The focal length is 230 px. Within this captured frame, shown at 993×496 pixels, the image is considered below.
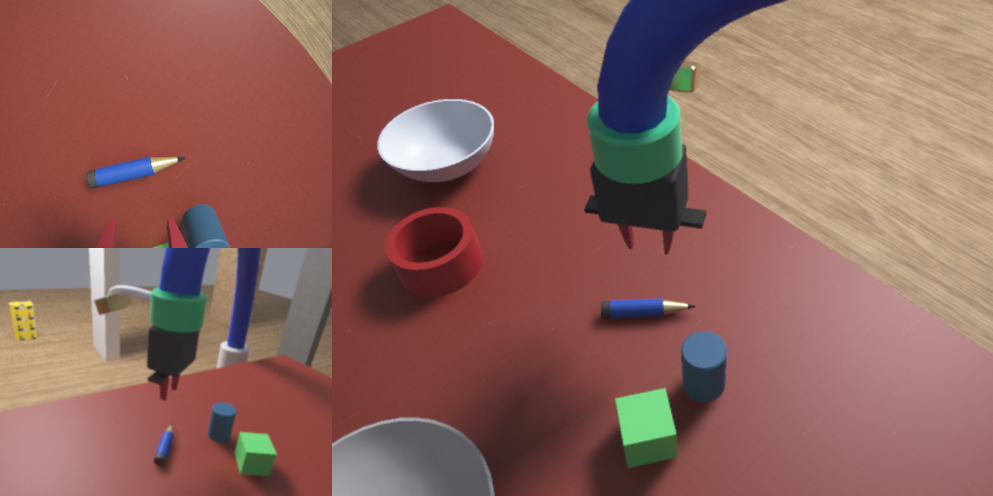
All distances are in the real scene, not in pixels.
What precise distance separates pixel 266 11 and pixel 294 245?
33.9 cm

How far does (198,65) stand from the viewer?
210 mm

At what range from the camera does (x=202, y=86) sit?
21.6 centimetres

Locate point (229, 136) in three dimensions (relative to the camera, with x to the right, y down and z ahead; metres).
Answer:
(0.066, 0.011, 0.233)

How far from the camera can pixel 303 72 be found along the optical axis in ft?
0.727

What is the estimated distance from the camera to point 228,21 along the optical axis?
200 mm

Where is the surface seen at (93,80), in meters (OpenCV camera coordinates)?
(-0.066, -0.042, 0.203)

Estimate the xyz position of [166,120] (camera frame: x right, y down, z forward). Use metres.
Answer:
(0.001, -0.003, 0.222)

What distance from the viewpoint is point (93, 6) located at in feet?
0.604

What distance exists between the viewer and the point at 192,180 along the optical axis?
24.3 cm

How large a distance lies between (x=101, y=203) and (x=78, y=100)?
0.388 ft

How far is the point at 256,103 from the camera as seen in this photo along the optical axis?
0.741ft

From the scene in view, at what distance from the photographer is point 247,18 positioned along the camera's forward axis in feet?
0.660

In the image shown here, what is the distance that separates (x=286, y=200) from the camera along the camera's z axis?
0.880ft
